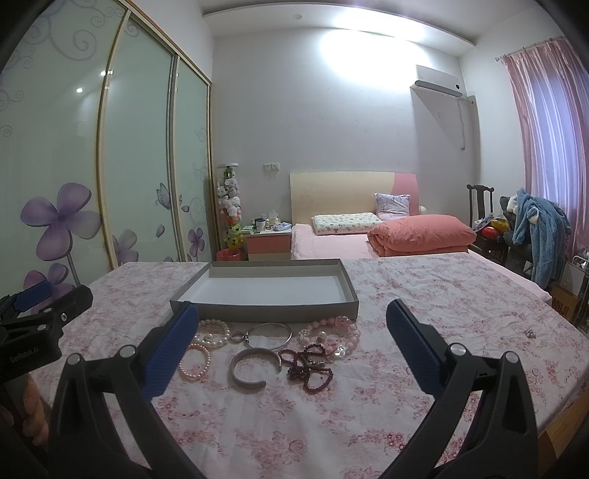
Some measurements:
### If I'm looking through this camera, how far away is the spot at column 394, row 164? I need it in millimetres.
2368 mm.

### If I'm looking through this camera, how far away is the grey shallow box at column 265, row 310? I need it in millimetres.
345 mm.

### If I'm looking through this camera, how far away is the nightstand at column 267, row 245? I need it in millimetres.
2255 mm.

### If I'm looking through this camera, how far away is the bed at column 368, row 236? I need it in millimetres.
1787 mm.

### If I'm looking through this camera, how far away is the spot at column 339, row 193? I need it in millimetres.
2394 mm.

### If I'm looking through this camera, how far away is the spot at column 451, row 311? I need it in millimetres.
322 mm.

